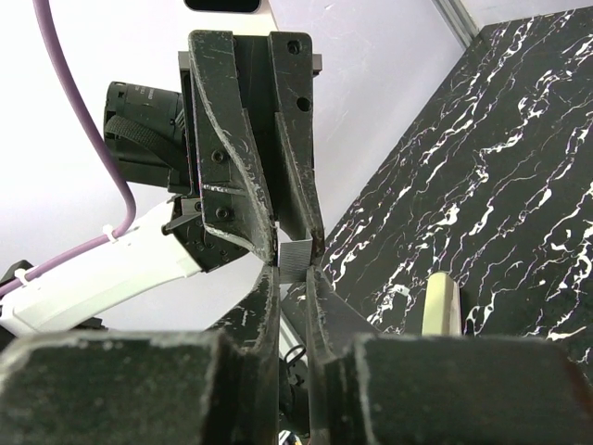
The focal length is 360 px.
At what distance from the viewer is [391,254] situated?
62.0 cm

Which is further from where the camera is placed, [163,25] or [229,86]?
[163,25]

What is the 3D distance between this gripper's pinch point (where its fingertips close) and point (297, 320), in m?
0.591

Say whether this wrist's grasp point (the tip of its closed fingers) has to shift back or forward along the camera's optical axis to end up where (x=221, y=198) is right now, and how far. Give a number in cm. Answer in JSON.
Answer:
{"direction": "forward", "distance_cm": 3.2}

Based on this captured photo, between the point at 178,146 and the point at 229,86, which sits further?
the point at 178,146

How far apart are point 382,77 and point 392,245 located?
367 mm

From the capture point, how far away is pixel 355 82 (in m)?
0.738

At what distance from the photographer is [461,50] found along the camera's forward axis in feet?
2.622

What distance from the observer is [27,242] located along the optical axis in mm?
616

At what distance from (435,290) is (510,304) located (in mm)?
87

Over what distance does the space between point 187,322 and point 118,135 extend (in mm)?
612

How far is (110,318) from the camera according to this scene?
0.722m

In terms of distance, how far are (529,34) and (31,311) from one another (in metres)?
0.843

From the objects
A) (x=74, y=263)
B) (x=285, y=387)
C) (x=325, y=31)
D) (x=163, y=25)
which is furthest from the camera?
(x=325, y=31)

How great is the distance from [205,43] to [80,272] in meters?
0.245

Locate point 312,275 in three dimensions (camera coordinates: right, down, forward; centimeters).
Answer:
(0.4, 1.7, 12.6)

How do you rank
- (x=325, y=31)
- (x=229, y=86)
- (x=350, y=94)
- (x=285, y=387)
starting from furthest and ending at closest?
1. (x=350, y=94)
2. (x=325, y=31)
3. (x=285, y=387)
4. (x=229, y=86)

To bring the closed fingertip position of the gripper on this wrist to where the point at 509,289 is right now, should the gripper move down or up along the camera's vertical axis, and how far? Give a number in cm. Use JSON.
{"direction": "down", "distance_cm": 5.9}

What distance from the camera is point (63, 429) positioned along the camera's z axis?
2.9 centimetres

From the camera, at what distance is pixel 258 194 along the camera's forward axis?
0.467ft

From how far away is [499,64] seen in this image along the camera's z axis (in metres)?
0.665

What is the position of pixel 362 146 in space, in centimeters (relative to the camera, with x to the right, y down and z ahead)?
(13.7, -17.3, 79.2)

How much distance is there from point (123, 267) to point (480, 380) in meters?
0.331

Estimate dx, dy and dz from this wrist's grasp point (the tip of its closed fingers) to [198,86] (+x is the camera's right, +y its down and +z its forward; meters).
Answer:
(-0.046, -0.085, 0.020)

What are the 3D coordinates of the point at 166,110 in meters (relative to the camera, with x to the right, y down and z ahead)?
(-0.094, -0.081, 0.253)

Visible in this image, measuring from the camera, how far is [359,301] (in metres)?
0.618
